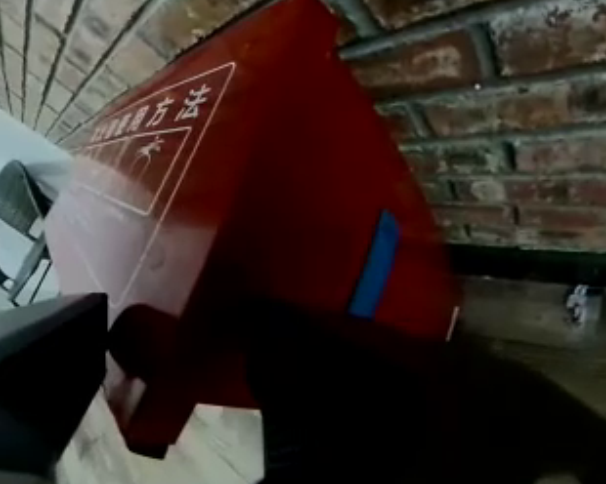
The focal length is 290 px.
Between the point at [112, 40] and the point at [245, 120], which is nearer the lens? That would be the point at [245, 120].
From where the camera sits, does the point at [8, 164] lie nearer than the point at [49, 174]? Yes
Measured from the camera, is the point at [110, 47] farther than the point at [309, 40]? Yes
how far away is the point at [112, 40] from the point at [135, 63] approx 4.0 centimeters
